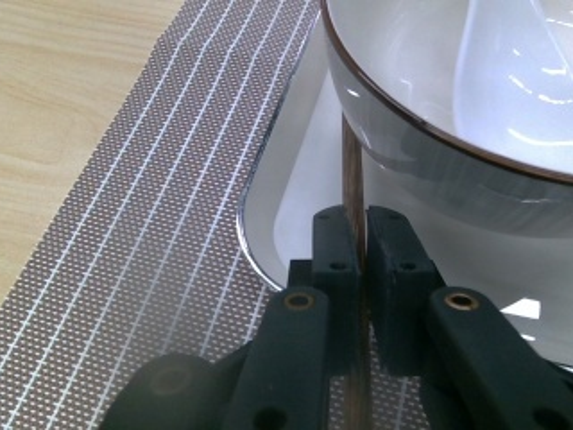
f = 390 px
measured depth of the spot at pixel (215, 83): 0.176 metres.
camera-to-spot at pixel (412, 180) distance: 0.092 metres.
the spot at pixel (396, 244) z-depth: 0.082 metres.
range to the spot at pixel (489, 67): 0.116 metres.
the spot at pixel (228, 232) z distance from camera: 0.144 metres.
